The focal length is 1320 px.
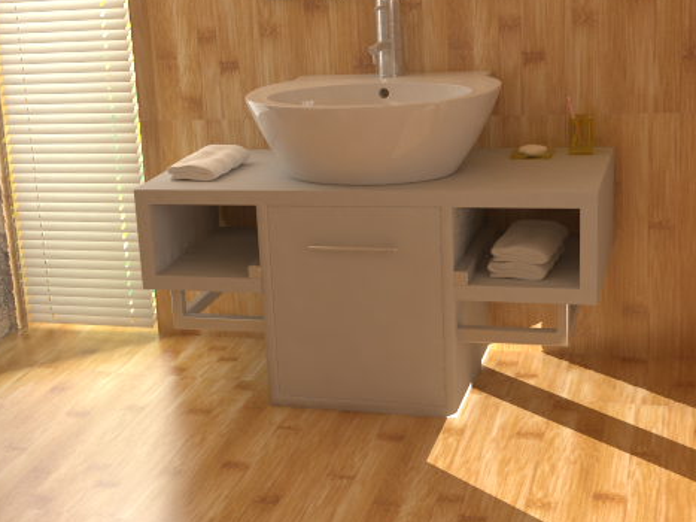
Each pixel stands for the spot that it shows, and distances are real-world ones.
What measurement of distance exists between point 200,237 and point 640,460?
4.44 feet

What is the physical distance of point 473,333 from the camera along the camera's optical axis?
10.6 feet

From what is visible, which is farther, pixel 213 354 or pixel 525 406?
pixel 213 354

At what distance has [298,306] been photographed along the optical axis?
3307 mm

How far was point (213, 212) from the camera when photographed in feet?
12.4

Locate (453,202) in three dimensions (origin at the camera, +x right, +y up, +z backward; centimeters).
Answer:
(24, 14, -313)

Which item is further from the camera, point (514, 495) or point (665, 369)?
point (665, 369)

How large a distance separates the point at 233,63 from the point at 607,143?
1.03 m

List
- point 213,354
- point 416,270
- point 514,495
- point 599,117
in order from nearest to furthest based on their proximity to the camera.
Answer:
point 514,495, point 416,270, point 599,117, point 213,354

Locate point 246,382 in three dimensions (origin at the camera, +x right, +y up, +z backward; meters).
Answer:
(-0.27, -0.33, -3.57)

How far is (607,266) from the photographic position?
340 cm

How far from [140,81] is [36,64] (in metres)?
0.35

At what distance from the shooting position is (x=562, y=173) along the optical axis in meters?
3.24

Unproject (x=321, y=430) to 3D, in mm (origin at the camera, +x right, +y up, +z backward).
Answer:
(-67, -414, -3243)

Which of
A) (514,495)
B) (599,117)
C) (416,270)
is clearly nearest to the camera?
(514,495)

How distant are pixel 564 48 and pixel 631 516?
50.1 inches

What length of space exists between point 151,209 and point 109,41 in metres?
0.70

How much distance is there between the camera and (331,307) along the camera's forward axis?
3285 millimetres

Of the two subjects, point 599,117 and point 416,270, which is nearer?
point 416,270

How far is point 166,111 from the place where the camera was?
12.4 feet

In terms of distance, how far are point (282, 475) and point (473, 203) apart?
0.77 meters

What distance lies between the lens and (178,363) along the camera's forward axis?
374 centimetres

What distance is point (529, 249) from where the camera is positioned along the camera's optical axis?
10.5 feet
